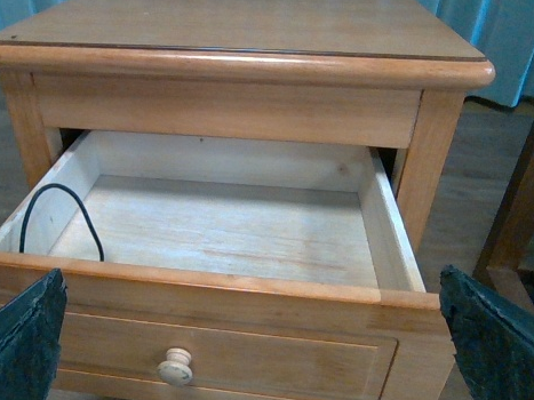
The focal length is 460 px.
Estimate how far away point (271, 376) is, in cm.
33.1
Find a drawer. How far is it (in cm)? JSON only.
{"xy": [258, 257], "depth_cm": 46.7}
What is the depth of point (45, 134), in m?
0.486
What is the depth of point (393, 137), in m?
0.437
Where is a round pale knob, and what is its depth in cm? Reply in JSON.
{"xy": [175, 372], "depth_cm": 31.3}
